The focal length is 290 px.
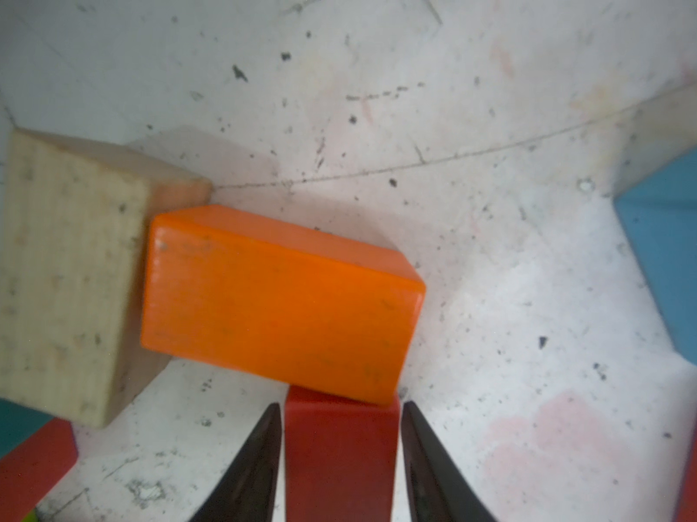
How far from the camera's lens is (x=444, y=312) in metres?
0.10

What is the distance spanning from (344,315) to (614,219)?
3.42 inches

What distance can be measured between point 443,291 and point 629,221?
0.179 feet

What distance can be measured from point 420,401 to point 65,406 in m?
0.10

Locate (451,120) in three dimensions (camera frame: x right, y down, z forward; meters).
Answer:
(0.028, -0.037, 0.082)

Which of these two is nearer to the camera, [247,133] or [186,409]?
[247,133]

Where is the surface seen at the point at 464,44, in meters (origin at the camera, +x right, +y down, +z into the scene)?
(0.031, -0.054, 0.077)

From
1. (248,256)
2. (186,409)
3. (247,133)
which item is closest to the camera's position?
(248,256)

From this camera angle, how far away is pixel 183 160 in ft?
0.27

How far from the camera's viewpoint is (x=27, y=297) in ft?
0.20

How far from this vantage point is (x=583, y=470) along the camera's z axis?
109 mm

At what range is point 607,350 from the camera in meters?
0.10

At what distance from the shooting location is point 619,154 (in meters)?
0.08

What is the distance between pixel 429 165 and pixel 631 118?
0.06m

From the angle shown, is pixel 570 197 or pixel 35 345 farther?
pixel 570 197

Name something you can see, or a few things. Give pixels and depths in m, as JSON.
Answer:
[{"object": "plain-wood block", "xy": [65, 279], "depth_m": 0.061}, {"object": "red block", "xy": [340, 451], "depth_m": 0.073}, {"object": "orange block", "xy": [279, 307], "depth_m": 0.063}]

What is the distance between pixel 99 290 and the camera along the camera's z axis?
2.43 inches

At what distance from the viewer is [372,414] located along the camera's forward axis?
0.231 feet
